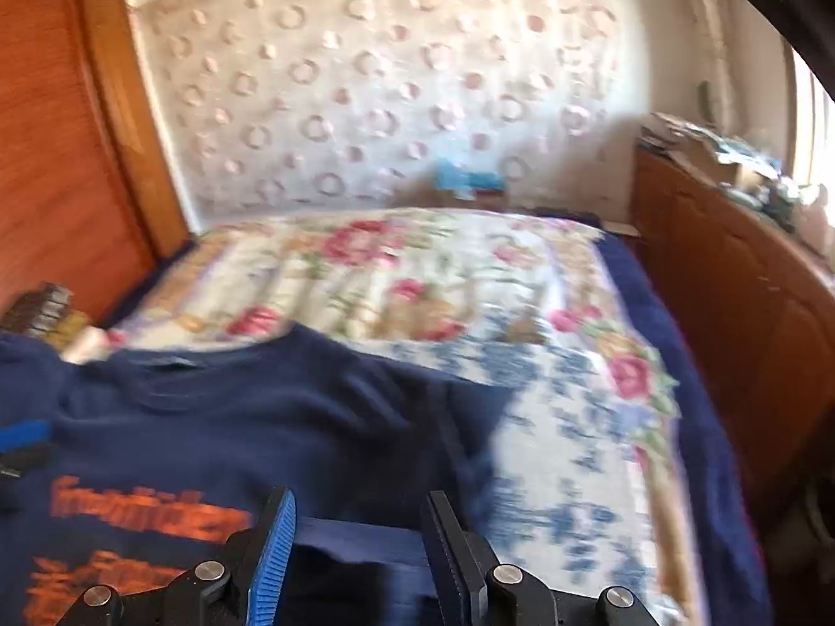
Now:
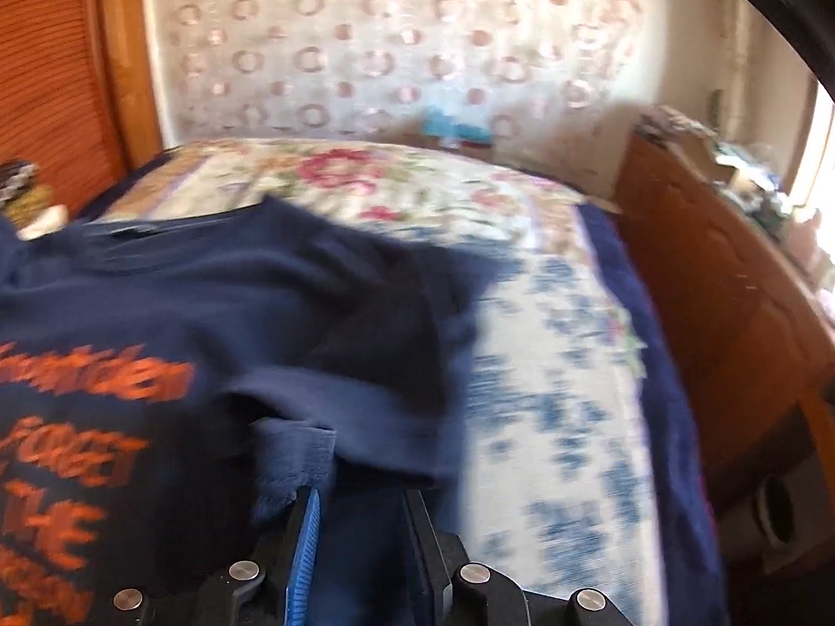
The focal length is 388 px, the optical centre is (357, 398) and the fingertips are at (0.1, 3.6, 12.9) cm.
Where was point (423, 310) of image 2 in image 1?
[443, 457]
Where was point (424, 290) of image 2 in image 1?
[443, 438]
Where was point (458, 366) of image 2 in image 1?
[477, 507]
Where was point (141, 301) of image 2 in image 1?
[194, 442]
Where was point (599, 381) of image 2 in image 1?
[611, 483]
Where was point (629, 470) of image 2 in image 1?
[638, 563]
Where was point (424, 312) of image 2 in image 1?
[444, 459]
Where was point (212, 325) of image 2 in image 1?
[265, 473]
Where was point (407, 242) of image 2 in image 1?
[426, 371]
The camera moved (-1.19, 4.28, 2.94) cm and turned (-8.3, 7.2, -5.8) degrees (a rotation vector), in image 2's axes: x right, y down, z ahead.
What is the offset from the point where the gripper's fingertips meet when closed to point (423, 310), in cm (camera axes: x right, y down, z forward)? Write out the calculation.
Same point in image 1: (443, 457)
Lens distortion: small
Without the rotation = (443, 457) rotated by (8.3, -7.2, 5.8) degrees = (389, 405)
Shift in y = 405 - 310 = 95 px
Pixels from centre = 405 - 398 = 7 px
Depth = (focal length * move down - pixels from centre * move ahead) / shift = (388 * 4.28 - 7 * 2.94) / 95 = (1660.64 - 20.58) / 95 = 1640.06 / 95 = 17.3 cm
Right of the camera: about 3.0 cm
Down from the camera: about -4.1 cm
From the fingertips = (right, down, depth) - fingertips = (3.0, -4.1, 17.3) - (0.1, 3.6, 12.9) = (2.9, -7.7, 4.4) cm
If I closed now, would that point be between the fingertips? no
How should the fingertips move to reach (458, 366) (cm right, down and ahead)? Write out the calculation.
Same point in image 1: (477, 507)
Lens distortion: too large to triangulate
Estimated depth: about 16.4 cm
Right of the camera = (x - centre x) * depth / focal length = (458 - 357) * 16.4 / 388 = 4.3 cm
Down from the camera = (y - centre y) * depth / focal length = (366 - 398) * 16.4 / 388 = -1.4 cm
From the fingertips = (right, down, depth) - fingertips = (4.3, -1.4, 16.4) - (0.1, 3.6, 12.9) = (4.2, -5.0, 3.5) cm
If I closed now, would that point be between the fingertips? no
